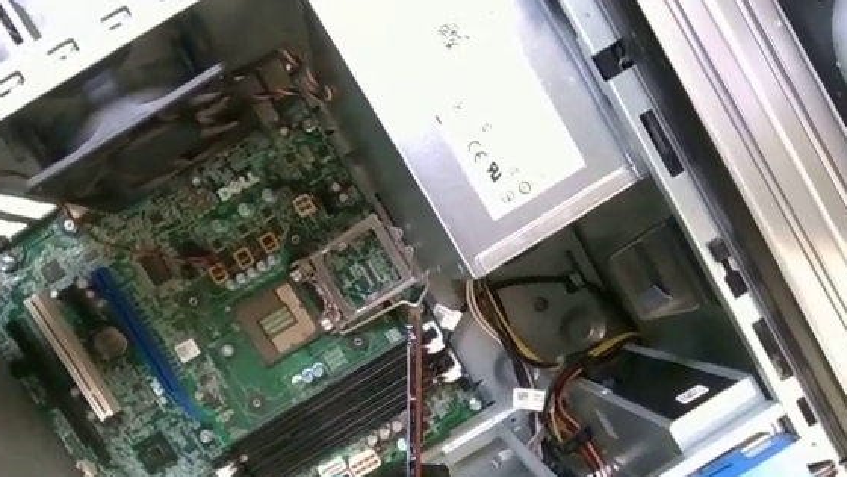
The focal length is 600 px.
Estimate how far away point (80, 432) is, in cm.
37.5
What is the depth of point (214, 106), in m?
0.265
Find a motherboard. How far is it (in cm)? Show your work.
Position in the image: (204, 336)
Opposite edges: (65, 446), (402, 246)
Apparent size = √((402 - 65)² + (446 - 246)²) = 392 px
True size ≈ 24.8 cm
Depth = focal length · true size / apparent size = 600 · 24.8 / 392 = 38.0 cm
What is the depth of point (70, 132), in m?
0.231
